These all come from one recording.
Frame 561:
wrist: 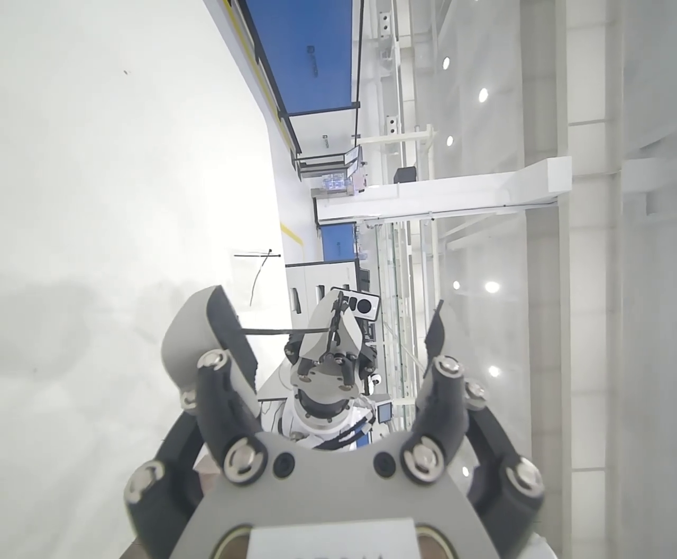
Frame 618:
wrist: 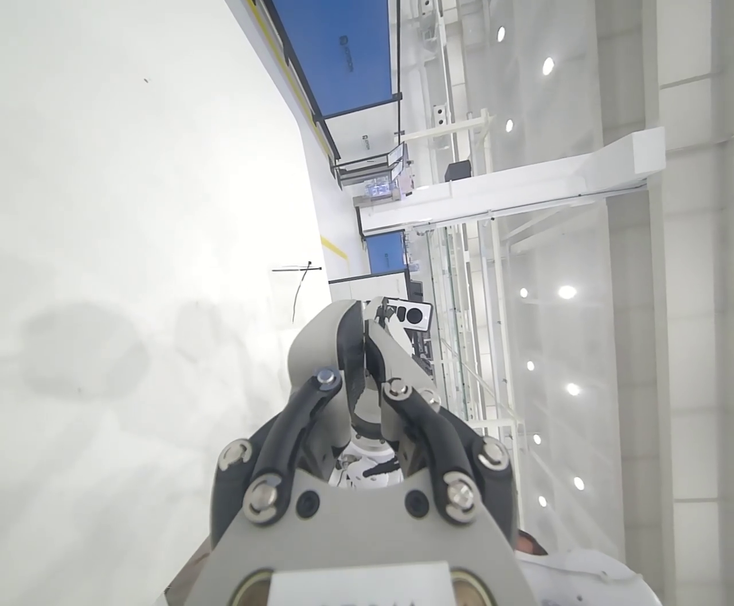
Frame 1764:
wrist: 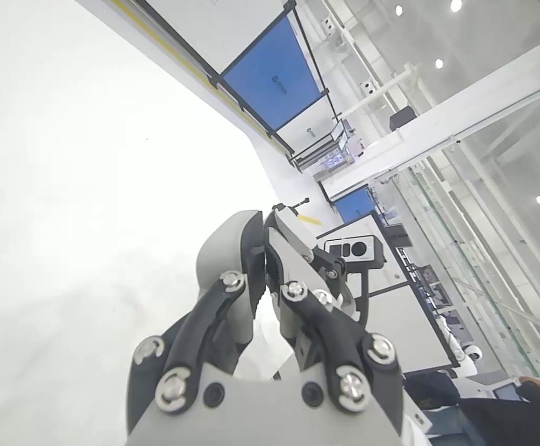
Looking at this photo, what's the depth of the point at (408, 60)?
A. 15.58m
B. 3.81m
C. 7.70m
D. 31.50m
B.

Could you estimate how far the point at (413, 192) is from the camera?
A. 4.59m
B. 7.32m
A.

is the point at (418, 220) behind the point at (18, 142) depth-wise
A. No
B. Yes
B.

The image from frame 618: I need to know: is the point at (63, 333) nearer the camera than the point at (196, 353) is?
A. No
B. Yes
B.

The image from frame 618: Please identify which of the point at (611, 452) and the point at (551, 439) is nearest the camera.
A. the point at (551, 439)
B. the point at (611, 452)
B.

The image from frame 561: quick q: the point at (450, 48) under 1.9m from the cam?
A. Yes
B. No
B.

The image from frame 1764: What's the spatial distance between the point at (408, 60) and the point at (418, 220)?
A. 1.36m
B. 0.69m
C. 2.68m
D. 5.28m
C.

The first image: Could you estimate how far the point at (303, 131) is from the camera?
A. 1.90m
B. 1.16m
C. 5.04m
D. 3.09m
D.

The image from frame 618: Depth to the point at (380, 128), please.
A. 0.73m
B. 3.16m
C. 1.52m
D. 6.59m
B.

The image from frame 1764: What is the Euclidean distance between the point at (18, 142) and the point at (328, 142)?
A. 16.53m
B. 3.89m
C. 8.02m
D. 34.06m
B.

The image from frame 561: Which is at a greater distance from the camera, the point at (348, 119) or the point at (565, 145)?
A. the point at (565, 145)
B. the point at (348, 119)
B.

